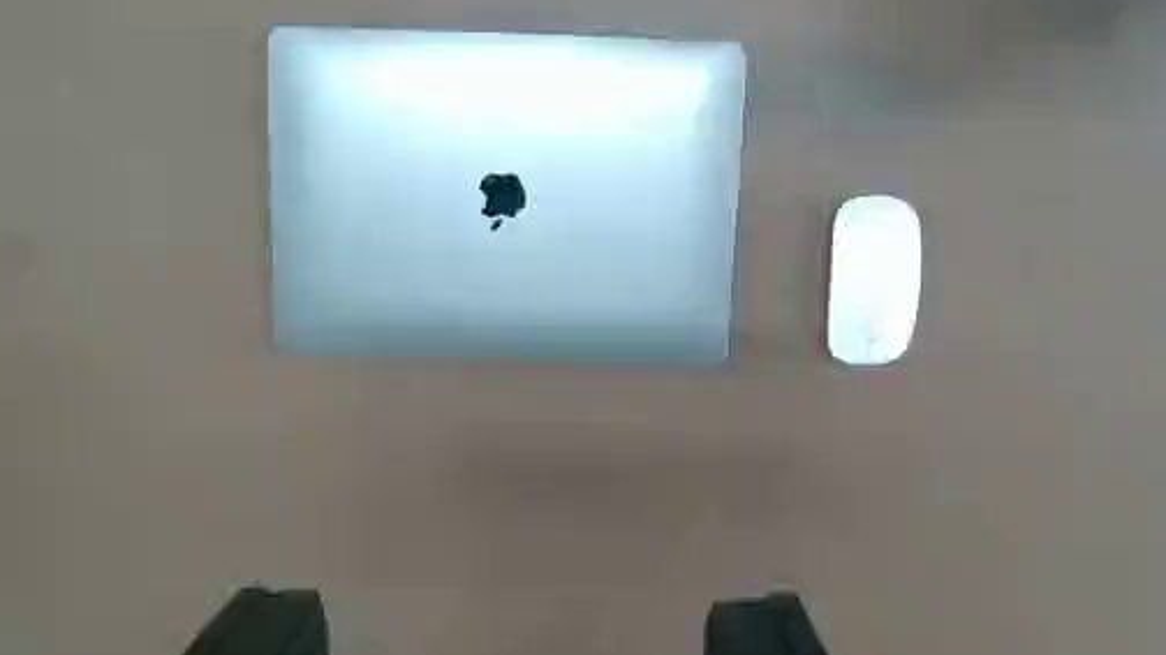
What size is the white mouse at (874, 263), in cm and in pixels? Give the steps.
True size ~ 11.3 cm
Endpoints: (874, 195), (874, 364)
Size in the image = 364 - 195 = 169 px
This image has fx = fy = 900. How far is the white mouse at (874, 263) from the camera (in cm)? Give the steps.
Distance = focal length * true size / size in the image = 900 * 11.3 / 169 = 60.2 cm
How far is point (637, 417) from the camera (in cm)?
61.8
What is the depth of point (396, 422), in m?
0.619
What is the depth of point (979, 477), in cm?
62.5
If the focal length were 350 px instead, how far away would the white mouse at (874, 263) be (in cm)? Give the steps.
Distance = focal length * true size / size in the image = 350 * 11.3 / 169 = 23.4 cm
